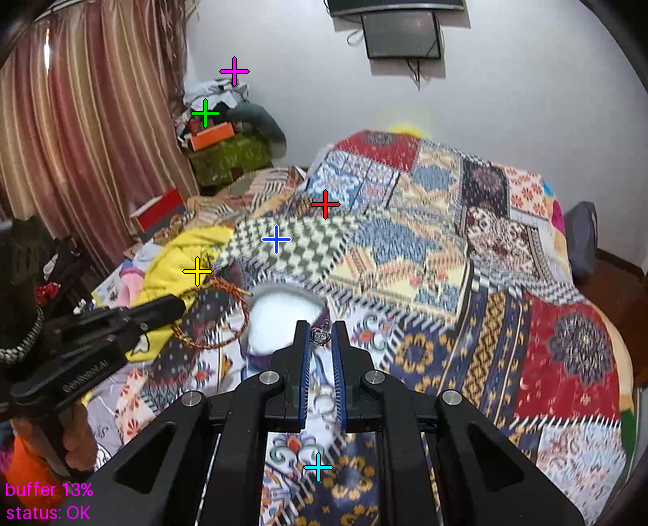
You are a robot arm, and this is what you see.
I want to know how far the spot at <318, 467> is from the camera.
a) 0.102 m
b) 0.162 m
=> b) 0.162 m
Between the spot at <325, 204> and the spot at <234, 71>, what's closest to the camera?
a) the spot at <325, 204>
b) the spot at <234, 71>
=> a) the spot at <325, 204>
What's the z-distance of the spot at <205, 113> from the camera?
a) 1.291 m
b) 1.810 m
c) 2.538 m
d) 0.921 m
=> a) 1.291 m
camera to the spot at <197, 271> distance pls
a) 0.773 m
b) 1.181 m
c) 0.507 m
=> c) 0.507 m
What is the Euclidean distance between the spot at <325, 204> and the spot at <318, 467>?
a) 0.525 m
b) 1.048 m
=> a) 0.525 m
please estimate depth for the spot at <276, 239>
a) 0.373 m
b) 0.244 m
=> a) 0.373 m
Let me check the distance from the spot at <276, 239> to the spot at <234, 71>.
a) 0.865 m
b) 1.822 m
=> b) 1.822 m
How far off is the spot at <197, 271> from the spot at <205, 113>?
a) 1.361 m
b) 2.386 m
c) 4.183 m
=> a) 1.361 m
